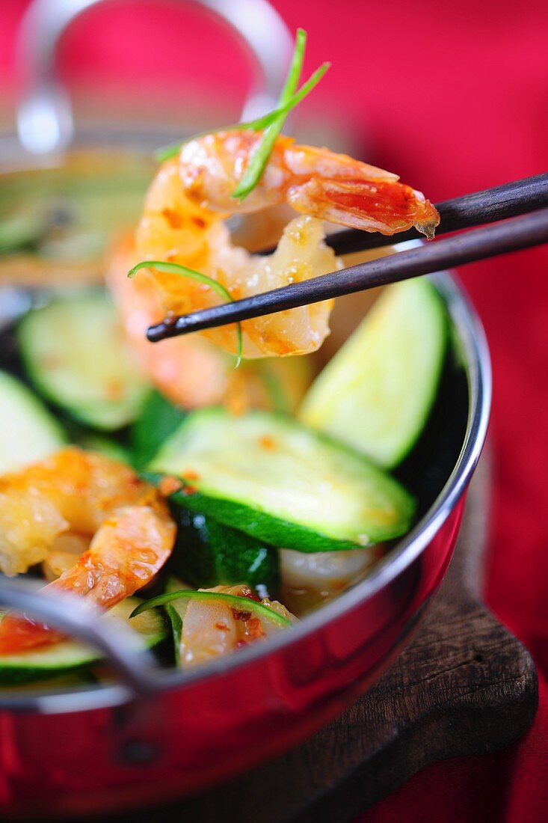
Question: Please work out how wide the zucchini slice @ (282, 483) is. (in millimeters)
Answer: About 25 millimeters, judging by the image.

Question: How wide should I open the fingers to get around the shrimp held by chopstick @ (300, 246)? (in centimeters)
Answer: I'd estimate 4.2 centimeters.

